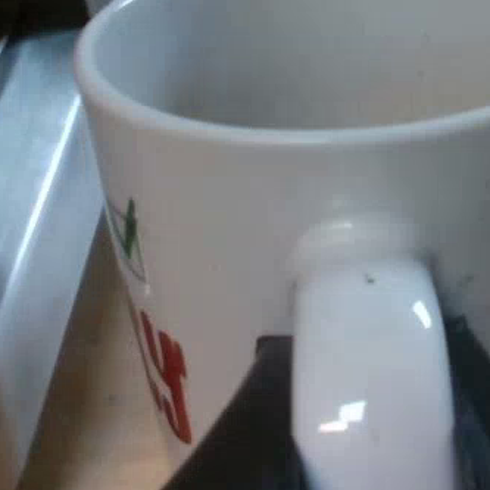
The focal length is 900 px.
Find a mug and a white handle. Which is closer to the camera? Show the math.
Mug: at (346, 116), depth ≈ 18.3 cm
White handle: at (368, 368), depth ≈ 9.2 cm
Depths: 9.2 < 18.3
Closer to the camera: white handle
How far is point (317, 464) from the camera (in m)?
0.086
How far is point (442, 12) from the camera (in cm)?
17.2
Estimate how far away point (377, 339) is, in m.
0.095
